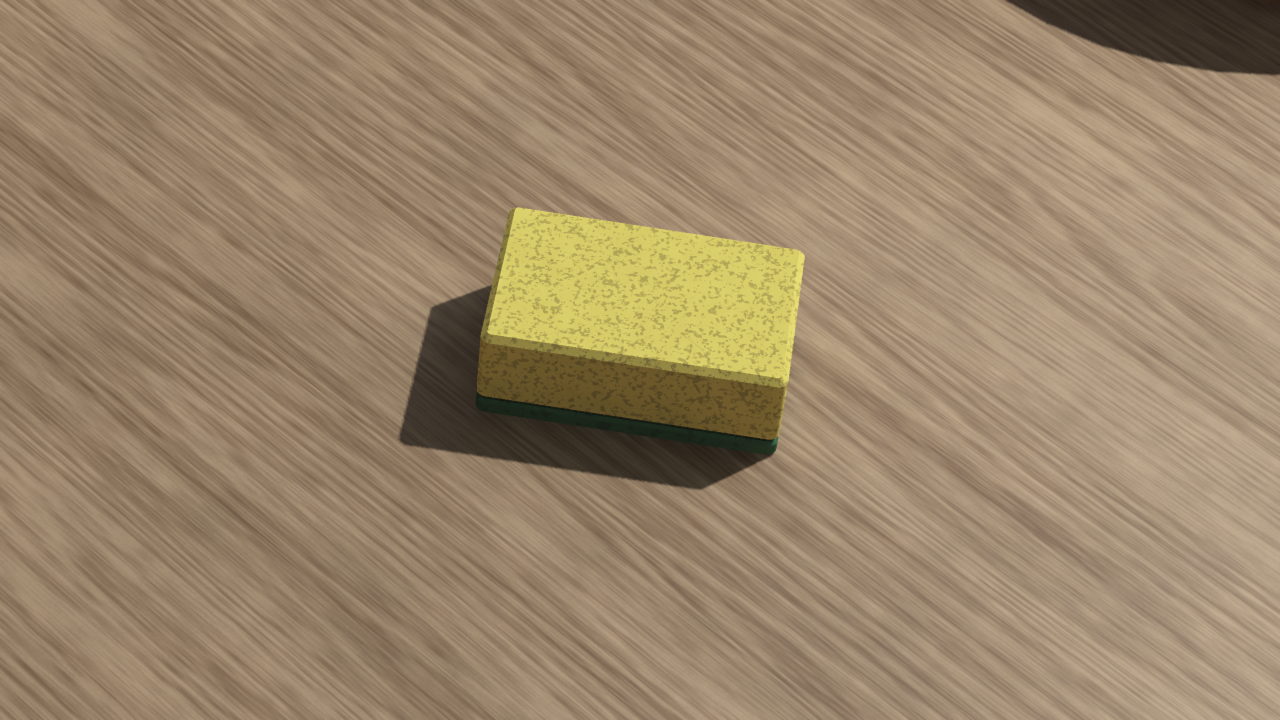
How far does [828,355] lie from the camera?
1.044 m

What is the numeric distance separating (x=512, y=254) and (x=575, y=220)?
0.026 m

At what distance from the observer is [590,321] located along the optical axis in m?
0.998

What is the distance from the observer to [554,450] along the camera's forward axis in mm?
1004

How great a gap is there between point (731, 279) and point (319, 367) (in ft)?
0.437

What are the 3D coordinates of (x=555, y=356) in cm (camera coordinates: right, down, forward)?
(-2.6, -0.1, 99.0)

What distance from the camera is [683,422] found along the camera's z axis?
3.293ft

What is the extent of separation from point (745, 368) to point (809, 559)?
62 mm

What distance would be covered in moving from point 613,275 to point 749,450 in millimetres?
70

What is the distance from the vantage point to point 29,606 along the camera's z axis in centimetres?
94.3

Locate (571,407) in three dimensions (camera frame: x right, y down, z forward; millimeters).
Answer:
(-21, 15, 1005)

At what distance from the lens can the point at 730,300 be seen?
1.010 m

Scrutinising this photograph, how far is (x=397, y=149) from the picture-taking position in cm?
109.5

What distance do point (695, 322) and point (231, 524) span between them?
0.511 ft

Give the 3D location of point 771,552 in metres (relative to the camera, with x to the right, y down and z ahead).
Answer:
(0.040, 0.059, 0.983)

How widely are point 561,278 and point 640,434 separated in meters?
0.055

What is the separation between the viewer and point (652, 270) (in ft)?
3.333

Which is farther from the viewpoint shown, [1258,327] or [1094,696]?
[1258,327]

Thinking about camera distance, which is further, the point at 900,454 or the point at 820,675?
the point at 900,454

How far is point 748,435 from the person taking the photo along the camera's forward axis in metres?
1.004
